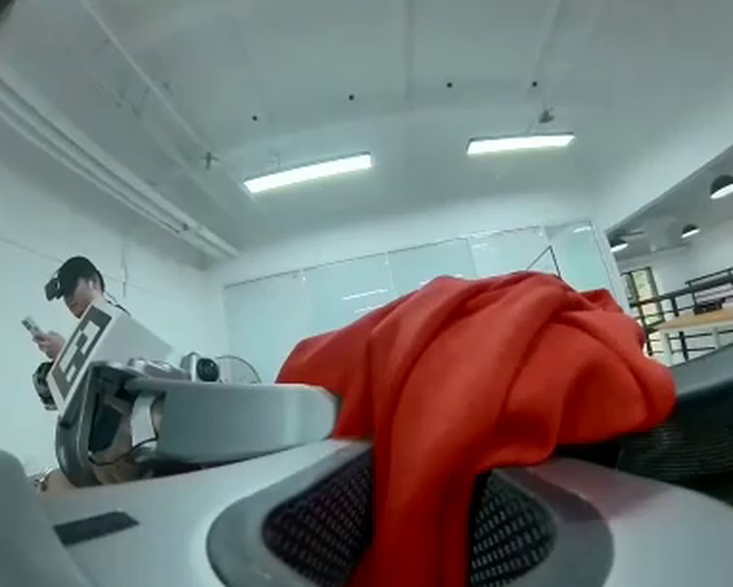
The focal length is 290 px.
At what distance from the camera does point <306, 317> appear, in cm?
372.2
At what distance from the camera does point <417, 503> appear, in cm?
8.1
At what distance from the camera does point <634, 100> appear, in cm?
231.9
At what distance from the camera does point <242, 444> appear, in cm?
9.4
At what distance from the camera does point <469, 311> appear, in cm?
10.0
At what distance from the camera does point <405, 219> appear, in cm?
386.5
